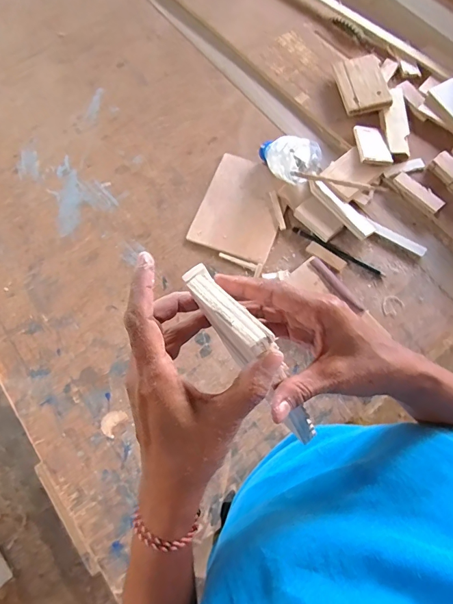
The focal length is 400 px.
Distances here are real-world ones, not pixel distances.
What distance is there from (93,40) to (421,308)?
76.3cm

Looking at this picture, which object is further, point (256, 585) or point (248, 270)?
point (248, 270)

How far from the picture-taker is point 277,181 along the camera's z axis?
624mm

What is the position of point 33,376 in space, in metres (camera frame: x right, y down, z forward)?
(-0.264, 0.103, 0.541)

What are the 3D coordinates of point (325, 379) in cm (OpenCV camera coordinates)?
(6.3, 4.9, 25.0)

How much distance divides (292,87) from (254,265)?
0.354 metres

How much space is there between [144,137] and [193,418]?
1.919 feet

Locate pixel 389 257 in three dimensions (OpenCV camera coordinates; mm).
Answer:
(243, -66, 589)

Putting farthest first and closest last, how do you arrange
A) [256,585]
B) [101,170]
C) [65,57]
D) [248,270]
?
[65,57], [101,170], [248,270], [256,585]

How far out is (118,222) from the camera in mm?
621

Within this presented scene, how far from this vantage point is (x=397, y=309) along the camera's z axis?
56.1 cm

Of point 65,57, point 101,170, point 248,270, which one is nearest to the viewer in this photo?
point 248,270

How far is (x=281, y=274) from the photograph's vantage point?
0.578 meters

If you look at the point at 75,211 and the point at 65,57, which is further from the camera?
the point at 65,57

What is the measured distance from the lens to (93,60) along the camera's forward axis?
2.422ft

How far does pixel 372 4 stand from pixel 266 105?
37.3cm

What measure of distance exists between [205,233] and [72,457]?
1.183ft

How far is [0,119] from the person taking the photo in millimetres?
692

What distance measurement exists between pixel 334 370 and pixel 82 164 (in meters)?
0.582

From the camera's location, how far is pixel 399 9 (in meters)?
0.785

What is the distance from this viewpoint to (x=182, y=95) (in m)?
0.708

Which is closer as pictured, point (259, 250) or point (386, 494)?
point (386, 494)

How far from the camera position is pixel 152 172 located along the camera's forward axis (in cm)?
65.2
